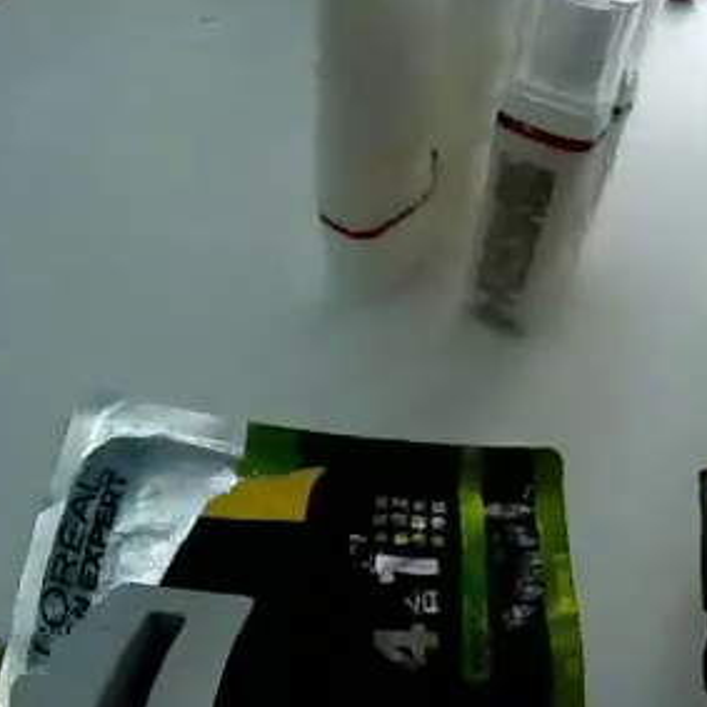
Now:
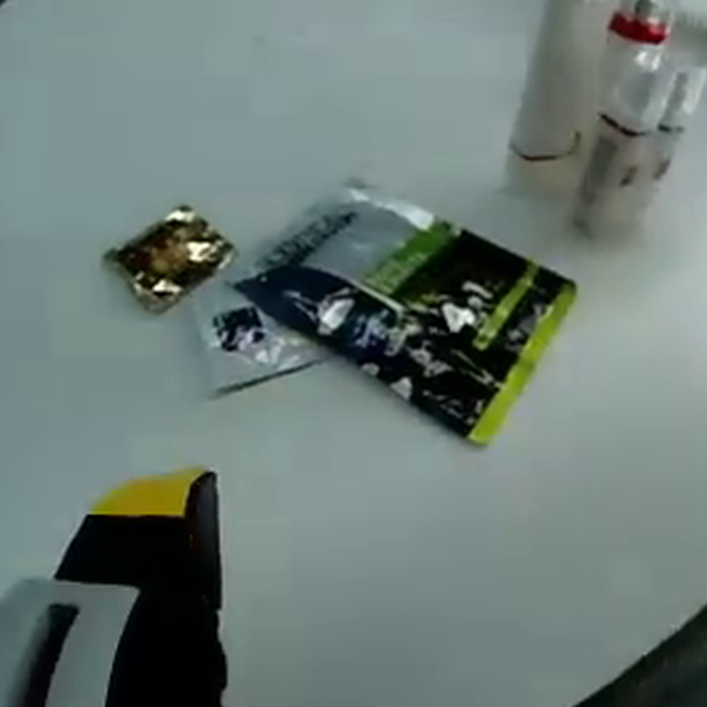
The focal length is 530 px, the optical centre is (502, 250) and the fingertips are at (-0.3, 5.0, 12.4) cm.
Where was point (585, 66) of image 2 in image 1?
[427, 34]
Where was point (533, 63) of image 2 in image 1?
[323, 73]
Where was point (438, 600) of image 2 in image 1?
out of view
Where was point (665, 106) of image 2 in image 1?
[621, 72]
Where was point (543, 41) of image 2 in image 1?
[329, 33]
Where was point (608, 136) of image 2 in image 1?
[522, 154]
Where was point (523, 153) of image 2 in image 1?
[346, 227]
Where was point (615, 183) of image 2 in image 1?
[562, 234]
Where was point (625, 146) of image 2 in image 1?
[571, 167]
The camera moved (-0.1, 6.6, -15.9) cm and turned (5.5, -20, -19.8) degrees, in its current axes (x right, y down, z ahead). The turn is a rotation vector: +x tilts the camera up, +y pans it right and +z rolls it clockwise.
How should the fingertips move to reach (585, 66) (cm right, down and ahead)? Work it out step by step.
Same point in image 1: (427, 34)
Lens distortion: noticeable, but triangulation still works here
With the camera's turn undone = (427, 34) rotated by (-5.5, 20, 19.8) degrees = (680, 104)
Parallax in x = 680 − 585 = 95 px
Pixels from centre = 680 − 502 = 178 px
Depth = (focal length × move right − pixels from centre × move ahead) / parallax = (530 × (-0.1) − 178 × (-15.9)) / 95 = (-53 − (-2830.2)) / 95 = 2777.2 / 95 = 29.2 cm
Right of the camera ≈ 4.8 cm
Down from the camera ≈ -10.7 cm
Offset = (right, down, depth) − fingertips = (4.8, -10.7, 29.2) − (-0.3, 5.0, 12.4) = (5.1, -15.7, 16.8) cm
Between the fingers? no
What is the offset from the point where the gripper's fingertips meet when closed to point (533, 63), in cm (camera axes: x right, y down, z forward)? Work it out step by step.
Same point in image 1: (323, 73)
Lens distortion: too large to triangulate
Estimated depth ≈ 29.8 cm
Right of the camera ≈ 1.8 cm
Down from the camera ≈ -11.0 cm
Offset = (right, down, depth) − fingertips = (1.8, -11.0, 29.8) − (-0.3, 5.0, 12.4) = (2.1, -16.0, 17.4) cm
Between the fingers? no
